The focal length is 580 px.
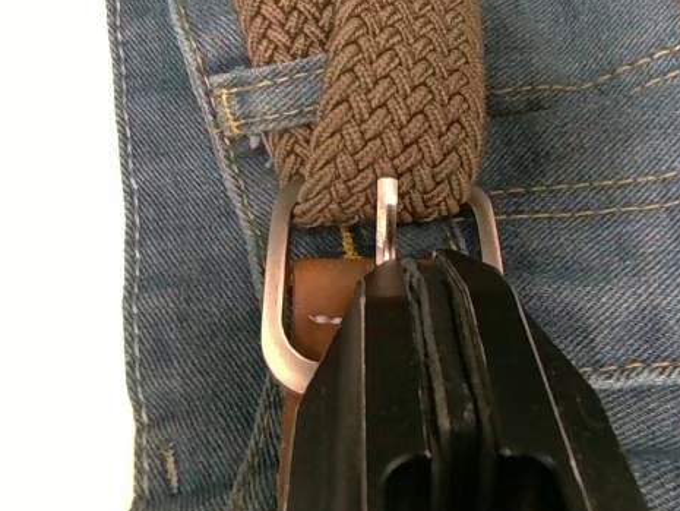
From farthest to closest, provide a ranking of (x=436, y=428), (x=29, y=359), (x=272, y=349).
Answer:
(x=29, y=359)
(x=272, y=349)
(x=436, y=428)

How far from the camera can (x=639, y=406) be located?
0.093 metres

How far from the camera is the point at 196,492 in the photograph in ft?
0.354

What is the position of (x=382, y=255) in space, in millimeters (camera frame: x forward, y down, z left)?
(100, 0, -7)

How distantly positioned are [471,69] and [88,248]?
95mm

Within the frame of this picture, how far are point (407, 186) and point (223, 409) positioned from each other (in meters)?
0.054

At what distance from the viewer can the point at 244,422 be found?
10.9cm

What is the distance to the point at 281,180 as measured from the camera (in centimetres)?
11.6

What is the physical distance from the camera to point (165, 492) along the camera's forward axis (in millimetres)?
112

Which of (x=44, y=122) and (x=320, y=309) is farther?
(x=44, y=122)

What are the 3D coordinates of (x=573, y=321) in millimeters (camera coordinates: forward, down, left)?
(98, 12, -41)

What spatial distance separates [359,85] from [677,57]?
0.070 meters

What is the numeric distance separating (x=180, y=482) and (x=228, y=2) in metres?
0.100

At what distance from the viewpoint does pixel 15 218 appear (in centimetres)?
14.7

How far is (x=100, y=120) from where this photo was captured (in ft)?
0.497

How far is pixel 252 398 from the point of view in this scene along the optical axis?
0.110 metres

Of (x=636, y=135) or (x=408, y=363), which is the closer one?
(x=408, y=363)

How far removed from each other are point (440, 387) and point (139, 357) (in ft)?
0.258

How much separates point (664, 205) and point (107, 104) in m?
0.135

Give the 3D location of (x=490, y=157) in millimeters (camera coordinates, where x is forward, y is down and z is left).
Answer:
(116, -20, -31)

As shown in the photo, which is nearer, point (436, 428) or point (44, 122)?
point (436, 428)

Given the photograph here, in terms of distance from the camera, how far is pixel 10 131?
159mm

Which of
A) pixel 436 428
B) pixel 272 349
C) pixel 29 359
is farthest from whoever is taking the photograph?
pixel 29 359
